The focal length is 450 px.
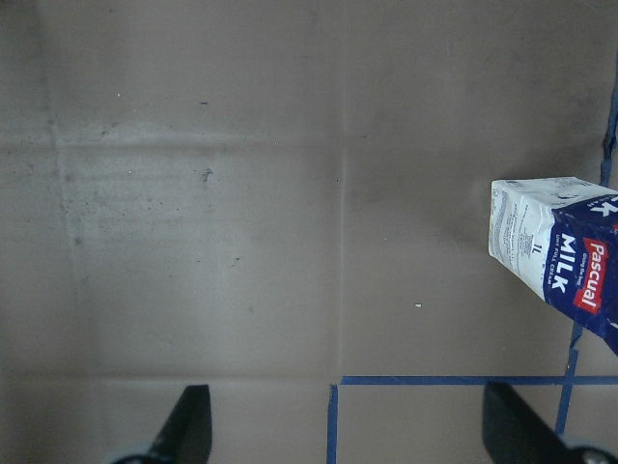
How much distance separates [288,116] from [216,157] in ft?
0.238

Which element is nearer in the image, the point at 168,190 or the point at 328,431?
the point at 168,190

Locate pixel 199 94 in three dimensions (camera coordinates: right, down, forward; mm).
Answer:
(-99, -115, 381)

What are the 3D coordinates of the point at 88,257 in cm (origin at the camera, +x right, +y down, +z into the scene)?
(-21.3, 2.7, 42.0)

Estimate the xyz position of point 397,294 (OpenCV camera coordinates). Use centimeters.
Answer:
(7.9, 6.3, 42.8)

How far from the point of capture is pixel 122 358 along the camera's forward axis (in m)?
0.447

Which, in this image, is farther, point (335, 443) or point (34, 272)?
point (335, 443)

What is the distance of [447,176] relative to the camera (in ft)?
1.310

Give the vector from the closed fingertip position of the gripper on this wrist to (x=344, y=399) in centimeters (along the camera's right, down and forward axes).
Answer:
(1.9, 11.5, 29.8)

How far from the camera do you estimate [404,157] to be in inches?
15.55

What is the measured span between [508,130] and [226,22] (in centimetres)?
25.6

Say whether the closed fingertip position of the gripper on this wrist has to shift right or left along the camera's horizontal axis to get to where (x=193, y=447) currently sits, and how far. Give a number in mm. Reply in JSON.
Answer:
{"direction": "left", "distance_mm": 45}

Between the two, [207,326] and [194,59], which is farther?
[207,326]

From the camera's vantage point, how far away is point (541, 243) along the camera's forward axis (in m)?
0.313

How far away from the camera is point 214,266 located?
1.382 feet

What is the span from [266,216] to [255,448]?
0.833ft

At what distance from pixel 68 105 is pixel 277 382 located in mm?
322

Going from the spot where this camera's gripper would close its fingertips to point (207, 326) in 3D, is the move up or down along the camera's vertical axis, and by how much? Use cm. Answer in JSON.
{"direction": "down", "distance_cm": 3.5}

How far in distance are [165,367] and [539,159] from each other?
0.407 m

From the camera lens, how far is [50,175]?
40.0 cm

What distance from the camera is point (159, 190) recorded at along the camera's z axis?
403 mm

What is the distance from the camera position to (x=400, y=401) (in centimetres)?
45.8

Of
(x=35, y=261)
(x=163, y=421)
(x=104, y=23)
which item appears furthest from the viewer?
(x=163, y=421)

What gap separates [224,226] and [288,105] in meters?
0.123

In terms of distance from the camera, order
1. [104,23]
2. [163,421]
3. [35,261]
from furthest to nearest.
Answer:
[163,421] → [35,261] → [104,23]

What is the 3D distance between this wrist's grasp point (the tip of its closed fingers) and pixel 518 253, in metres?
0.239

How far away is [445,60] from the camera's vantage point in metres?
0.374
